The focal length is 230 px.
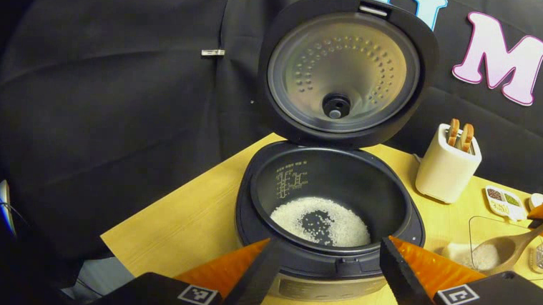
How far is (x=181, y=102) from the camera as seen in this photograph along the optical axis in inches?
34.33

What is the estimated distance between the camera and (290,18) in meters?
0.21

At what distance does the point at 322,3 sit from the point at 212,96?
0.89 metres

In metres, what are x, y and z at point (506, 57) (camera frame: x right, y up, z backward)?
(0.748, 0.360, -0.381)

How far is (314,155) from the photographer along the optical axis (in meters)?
0.36

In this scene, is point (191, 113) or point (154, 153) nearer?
point (154, 153)

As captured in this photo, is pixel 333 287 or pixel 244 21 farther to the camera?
pixel 244 21

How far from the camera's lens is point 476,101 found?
0.52m

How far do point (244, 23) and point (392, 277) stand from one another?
1033mm

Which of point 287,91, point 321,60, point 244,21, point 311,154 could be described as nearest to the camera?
point 321,60

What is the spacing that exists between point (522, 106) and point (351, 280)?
87.6 cm

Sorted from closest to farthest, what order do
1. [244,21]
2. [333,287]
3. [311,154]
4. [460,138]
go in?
[333,287] → [311,154] → [460,138] → [244,21]

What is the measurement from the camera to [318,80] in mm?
297

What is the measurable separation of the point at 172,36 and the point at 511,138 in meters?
1.32

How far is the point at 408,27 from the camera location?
0.601 ft

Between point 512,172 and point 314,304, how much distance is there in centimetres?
91.4

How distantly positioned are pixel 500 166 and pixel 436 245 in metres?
0.58

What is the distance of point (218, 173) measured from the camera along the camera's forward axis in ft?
1.83

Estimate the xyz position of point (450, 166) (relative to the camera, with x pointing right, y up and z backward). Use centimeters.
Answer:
(40.5, -4.6, -40.8)

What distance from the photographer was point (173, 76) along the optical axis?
2.565ft

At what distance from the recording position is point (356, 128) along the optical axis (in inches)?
13.54

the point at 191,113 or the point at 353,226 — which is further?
the point at 191,113

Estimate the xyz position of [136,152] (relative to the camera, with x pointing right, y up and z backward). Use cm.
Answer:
(-52.6, -1.0, -76.7)
